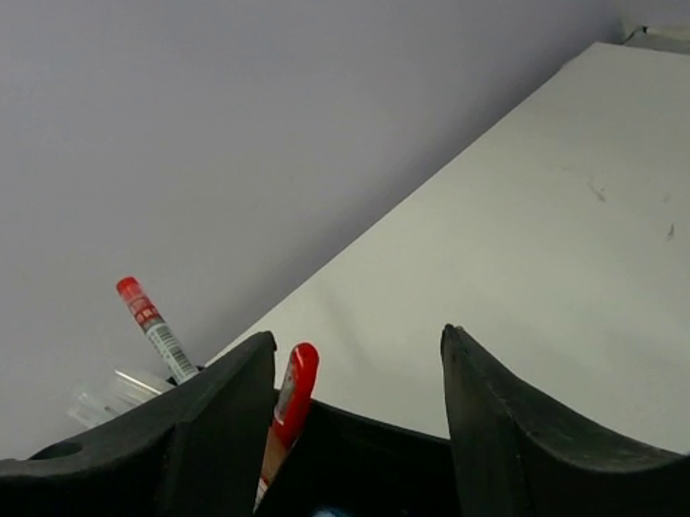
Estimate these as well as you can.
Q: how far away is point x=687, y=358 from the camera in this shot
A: 9.1 in
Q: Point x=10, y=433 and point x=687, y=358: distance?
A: 16.7 in
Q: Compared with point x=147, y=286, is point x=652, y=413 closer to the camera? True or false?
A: true
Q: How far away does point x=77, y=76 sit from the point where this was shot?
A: 12.9 in
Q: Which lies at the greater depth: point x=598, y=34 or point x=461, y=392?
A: point x=598, y=34
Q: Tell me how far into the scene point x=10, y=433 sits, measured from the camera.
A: 15.8 in
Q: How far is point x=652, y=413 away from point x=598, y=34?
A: 13.9 in
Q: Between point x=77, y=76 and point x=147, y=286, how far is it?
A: 5.5 in
